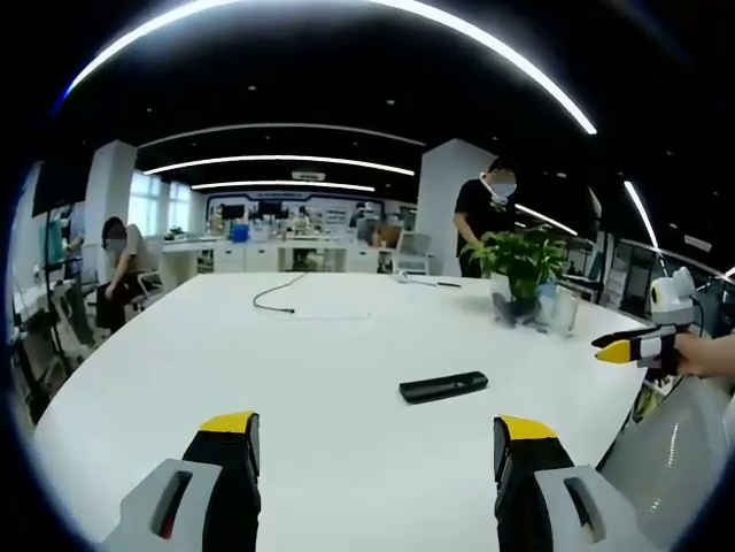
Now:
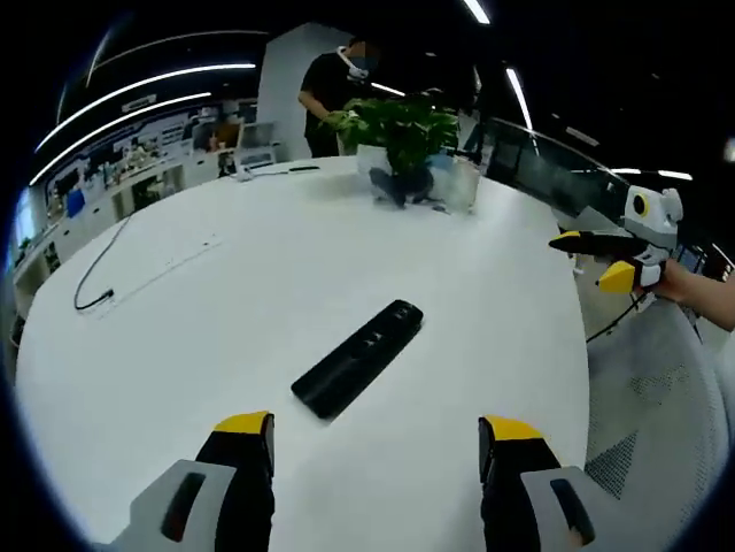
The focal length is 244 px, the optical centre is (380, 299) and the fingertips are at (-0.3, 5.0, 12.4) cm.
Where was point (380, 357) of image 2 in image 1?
[455, 391]
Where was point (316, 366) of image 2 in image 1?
[418, 381]
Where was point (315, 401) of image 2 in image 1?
[408, 396]
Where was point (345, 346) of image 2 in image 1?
[437, 380]
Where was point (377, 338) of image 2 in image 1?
[458, 384]
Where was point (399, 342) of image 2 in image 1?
[469, 389]
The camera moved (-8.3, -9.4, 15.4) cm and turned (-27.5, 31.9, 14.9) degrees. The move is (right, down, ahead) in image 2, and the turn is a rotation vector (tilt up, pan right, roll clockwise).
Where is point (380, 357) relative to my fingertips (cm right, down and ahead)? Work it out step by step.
Same point in image 1: (455, 391)
Lens distortion: too large to triangulate
Depth by eye ~ 21.0 cm
Right of the camera = (x - centre x) * depth / focal length = (380 - 380) * 21.0 / 244 = 0.0 cm
Down from the camera = (y - centre y) * depth / focal length = (357 - 299) * 21.0 / 244 = 5.0 cm
From the fingertips = (right, down, depth) - fingertips = (0.0, 5.0, 21.0) - (-0.3, 5.0, 12.4) = (0.3, 0.0, 8.6) cm
Between the fingers? no
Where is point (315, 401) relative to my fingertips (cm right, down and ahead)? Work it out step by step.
Same point in image 1: (408, 396)
Lens distortion: small
Corrected for the turn = (408, 396) rotated by (27.5, -31.9, -14.9) degrees = (276, 283)
Disparity in y = 283 - 401 = -118 px
Pixels from centre = 283 - 299 = -16 px
Depth = (focal length * move down - pixels from centre * move ahead) / disparity = (244 * (-9.4) - (-16) * 15.4) / (-118) = (-2293.6 - (-246.4)) / (-118) = -2047.2 / (-118) = 17.3 cm
Right of the camera ~ -5.1 cm
Down from the camera ~ 8.0 cm
From the fingertips = (right, down, depth) - fingertips = (-5.1, 8.0, 17.3) - (-0.3, 5.0, 12.4) = (-4.8, 3.0, 4.9) cm
Between the fingers? no
